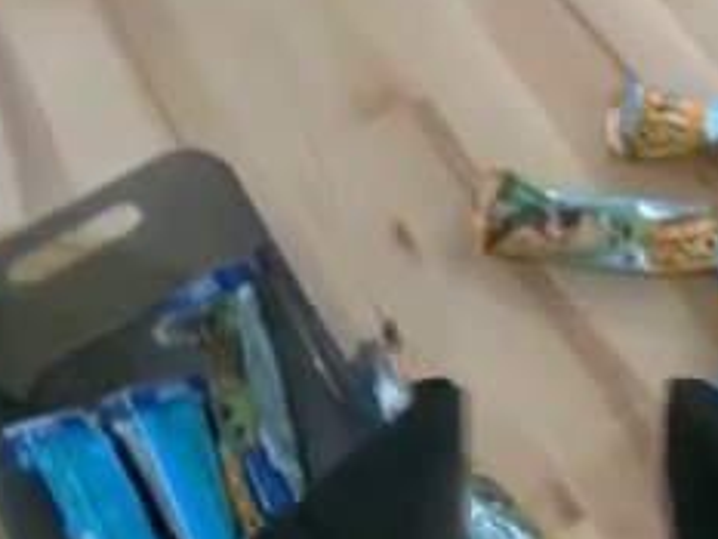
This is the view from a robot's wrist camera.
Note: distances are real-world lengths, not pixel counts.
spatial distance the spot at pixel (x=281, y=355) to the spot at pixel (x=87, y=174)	152 mm
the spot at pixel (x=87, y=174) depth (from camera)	523 mm
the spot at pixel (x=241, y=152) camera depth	513 mm
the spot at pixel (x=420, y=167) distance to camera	490 mm
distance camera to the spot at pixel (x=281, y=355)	449 mm
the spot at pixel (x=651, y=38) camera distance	501 mm
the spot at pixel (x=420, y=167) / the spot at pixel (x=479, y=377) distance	112 mm
